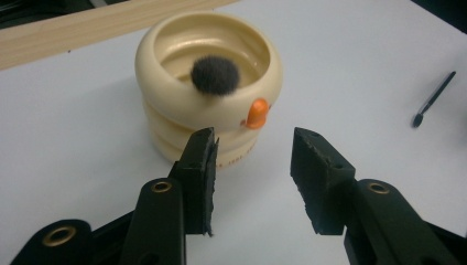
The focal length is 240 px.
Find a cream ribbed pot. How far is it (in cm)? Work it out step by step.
Pixel: (165, 99)
Endpoints: (138, 81), (277, 94)
Size in pixels = sqrt((277 - 138)**2 + (94 - 81)**2) = 140 px
Real size ~ 9.0 cm
Distance from the camera = focal length * real size / size in pixels = 240 * 9.0 / 140 = 15.4 cm
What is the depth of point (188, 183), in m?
0.071
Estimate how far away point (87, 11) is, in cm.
33.7
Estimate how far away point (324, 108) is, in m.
0.286
